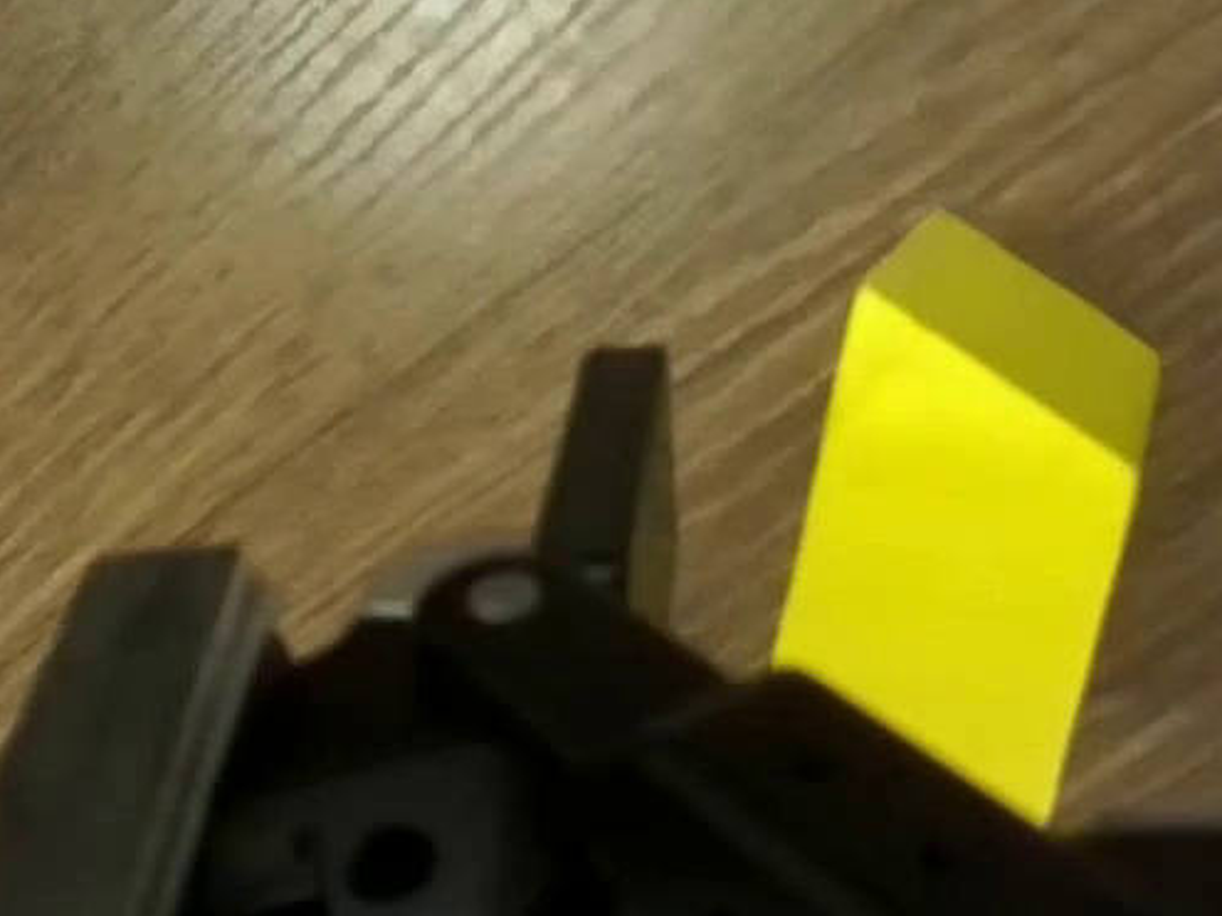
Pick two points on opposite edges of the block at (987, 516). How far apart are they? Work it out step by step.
Actual size ≈ 2.9 cm
Edge pixels: (812, 469), (1124, 554)
Size in the image = √((1124 - 812)² + (554 - 469)²) = 323 px
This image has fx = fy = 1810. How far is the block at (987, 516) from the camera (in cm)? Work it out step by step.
Depth = focal length · actual size / size in the image = 1810 · 2.9 / 323 = 16.3 cm
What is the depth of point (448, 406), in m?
0.217
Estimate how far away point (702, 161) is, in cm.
20.5
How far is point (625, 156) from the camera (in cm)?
20.7
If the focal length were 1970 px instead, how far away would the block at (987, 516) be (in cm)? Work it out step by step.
Depth = focal length · actual size / size in the image = 1970 · 2.9 / 323 = 17.7 cm
